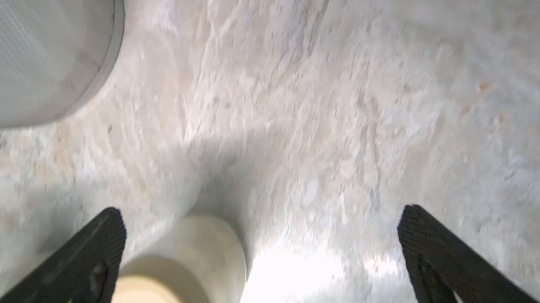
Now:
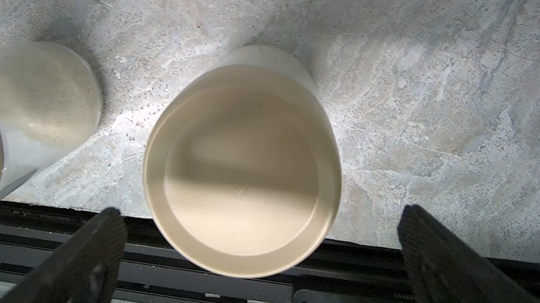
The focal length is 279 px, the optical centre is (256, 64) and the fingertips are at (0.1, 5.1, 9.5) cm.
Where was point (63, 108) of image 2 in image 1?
out of view
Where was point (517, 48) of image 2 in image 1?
[386, 164]
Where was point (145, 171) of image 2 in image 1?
out of view
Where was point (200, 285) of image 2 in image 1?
out of view
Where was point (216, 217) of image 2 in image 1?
out of view
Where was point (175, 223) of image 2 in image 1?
out of view
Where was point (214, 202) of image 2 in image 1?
out of view
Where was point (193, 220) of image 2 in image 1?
out of view
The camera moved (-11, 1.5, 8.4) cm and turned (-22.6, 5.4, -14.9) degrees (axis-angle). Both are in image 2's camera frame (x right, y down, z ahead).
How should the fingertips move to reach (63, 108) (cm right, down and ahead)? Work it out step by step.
Same point in image 1: out of view, so can't triangulate
Estimated depth ≈ 18.1 cm
Right of the camera ≈ -12.6 cm
Down from the camera ≈ 2.7 cm
From the fingertips = (right, down, depth) − fingertips = (-12.6, 2.7, 18.1) − (0.1, 5.1, 9.5) = (-12.7, -2.4, 8.6) cm
Between the fingers? no
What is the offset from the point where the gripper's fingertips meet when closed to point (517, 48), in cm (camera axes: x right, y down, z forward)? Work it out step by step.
Same point in image 1: (386, 164)
Lens distortion: small
Without the rotation = (386, 164) rotated by (22.6, -5.4, 14.9) degrees = (334, 73)
Shift in x = 334 − 517 = -183 px
Pixels from centre = 334 − 256 = 78 px
Depth = (focal length × move right − pixels from centre × move ahead) / shift = (279 × (-11) − 78 × 8.4) / (-183) = (-3069 − 655.2) / (-183) = -3724.2 / (-183) = 20.4 cm
Right of the camera = (x − centre x) × depth / focal length = (517 − 256) × 20.4 / 279 = 19.1 cm
Down from the camera = (y − centre y) × depth / focal length = (48 − 64) × 20.4 / 279 = -1.2 cm
From the fingertips = (right, down, depth) − fingertips = (19.1, -1.2, 20.4) − (0.1, 5.1, 9.5) = (19.0, -6.3, 10.9) cm
Between the fingers? no
